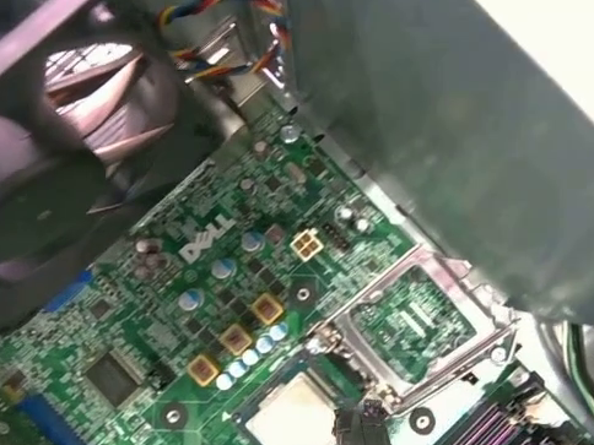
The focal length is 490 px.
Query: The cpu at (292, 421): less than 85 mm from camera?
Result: no
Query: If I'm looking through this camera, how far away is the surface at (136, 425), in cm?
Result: It's roughly 20.8 cm from the lens.
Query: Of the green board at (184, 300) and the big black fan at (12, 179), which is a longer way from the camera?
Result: The green board, I'd say.
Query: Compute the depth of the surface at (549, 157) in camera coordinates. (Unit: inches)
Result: 3.5 in, roughly.
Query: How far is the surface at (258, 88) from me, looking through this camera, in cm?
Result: Maybe 19.1 cm.
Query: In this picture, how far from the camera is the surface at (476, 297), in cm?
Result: Approximately 19.2 cm.
